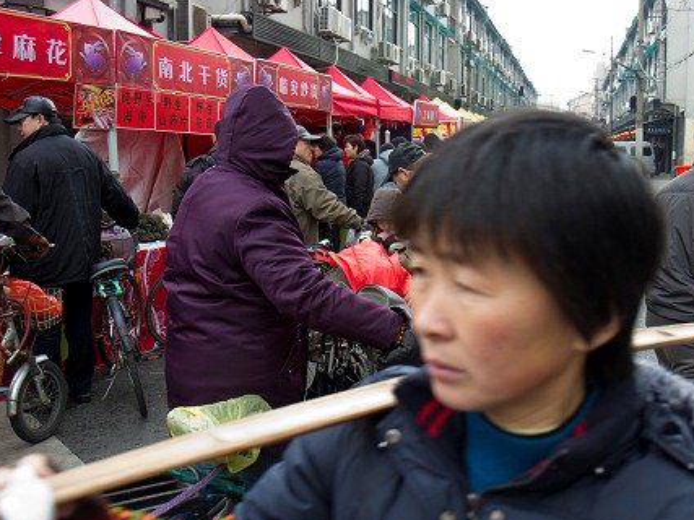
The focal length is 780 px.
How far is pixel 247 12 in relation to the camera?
584 inches

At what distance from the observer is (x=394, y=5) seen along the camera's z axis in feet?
91.1

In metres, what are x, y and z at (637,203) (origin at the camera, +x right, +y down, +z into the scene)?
(0.37, -0.07, 0.98)

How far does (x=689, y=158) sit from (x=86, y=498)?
38624mm

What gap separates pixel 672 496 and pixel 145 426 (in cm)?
442

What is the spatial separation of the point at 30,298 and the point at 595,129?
4.45 m

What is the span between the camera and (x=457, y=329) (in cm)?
98

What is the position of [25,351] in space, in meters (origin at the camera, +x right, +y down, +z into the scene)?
(-1.86, 0.53, 4.72)

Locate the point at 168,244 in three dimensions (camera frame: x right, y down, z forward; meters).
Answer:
(-0.62, -0.06, 2.79)

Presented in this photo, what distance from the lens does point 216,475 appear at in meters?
2.54

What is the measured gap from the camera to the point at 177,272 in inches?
105

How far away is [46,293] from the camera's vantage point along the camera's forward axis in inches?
207

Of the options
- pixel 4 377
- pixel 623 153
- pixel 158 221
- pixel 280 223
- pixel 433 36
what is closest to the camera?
pixel 623 153

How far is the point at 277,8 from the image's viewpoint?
15.6m

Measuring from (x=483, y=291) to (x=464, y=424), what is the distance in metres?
0.24

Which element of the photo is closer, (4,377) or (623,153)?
(623,153)

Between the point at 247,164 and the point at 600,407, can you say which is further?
the point at 247,164

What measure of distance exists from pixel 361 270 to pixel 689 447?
8.95 ft

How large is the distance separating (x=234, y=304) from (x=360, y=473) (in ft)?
4.92

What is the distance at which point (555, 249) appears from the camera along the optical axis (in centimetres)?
94

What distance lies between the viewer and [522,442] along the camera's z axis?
3.46 ft

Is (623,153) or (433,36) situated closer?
(623,153)

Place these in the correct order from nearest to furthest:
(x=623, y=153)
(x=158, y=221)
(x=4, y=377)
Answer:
1. (x=623, y=153)
2. (x=4, y=377)
3. (x=158, y=221)
